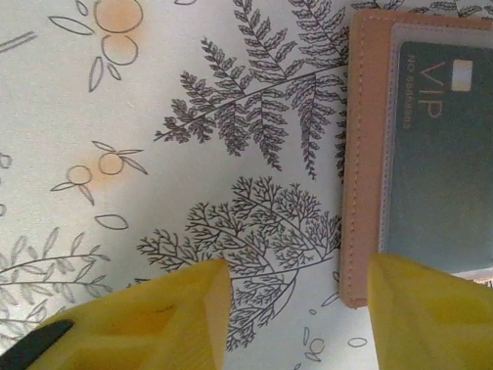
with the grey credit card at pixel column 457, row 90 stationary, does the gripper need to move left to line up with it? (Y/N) N
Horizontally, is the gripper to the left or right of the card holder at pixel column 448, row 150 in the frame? Left
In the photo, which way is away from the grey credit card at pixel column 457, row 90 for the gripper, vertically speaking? Down
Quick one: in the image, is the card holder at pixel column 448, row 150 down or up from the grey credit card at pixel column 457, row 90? Down
